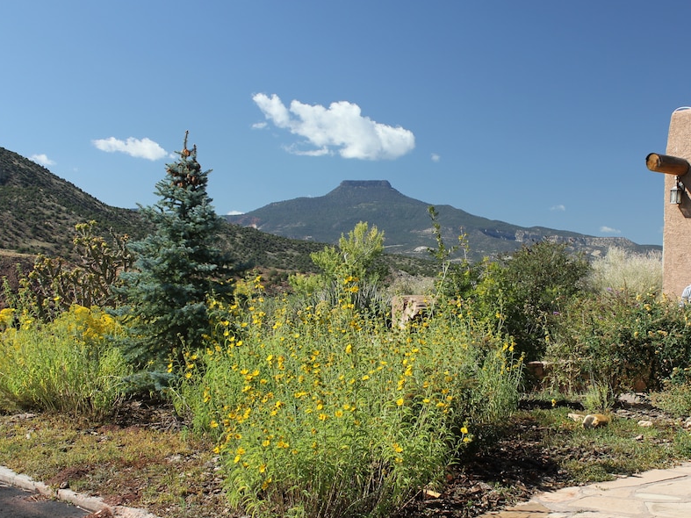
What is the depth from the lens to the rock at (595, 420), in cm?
655.1
